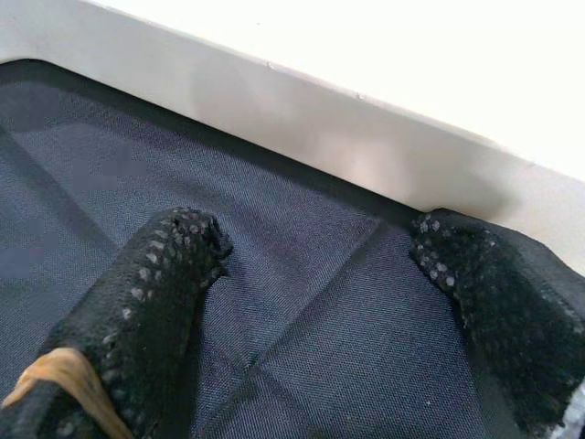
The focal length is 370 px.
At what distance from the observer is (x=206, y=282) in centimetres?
8.5

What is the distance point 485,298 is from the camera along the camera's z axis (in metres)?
0.075

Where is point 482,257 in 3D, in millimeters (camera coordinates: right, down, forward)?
(39, 8, 77)

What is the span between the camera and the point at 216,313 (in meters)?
0.093

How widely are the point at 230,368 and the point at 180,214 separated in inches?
1.51

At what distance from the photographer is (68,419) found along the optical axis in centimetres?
6.8

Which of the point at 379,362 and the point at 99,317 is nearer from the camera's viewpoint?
the point at 99,317

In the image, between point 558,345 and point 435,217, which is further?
point 435,217

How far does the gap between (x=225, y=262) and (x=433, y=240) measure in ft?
0.165

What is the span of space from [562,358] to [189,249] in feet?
0.236

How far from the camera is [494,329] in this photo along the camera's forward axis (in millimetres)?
71

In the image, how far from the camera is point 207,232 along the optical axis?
0.089 meters

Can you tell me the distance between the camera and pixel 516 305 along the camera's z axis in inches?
2.63

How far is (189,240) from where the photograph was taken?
8.6 cm

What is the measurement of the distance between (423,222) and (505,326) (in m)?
0.029

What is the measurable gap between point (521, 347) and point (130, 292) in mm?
69

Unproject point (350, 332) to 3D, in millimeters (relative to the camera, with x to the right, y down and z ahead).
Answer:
(14, 29, 92)

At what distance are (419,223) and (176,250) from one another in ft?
0.185

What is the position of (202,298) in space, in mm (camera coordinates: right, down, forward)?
(-21, 19, 87)

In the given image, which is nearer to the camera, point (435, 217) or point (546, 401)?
point (546, 401)

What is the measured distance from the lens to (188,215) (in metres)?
0.087
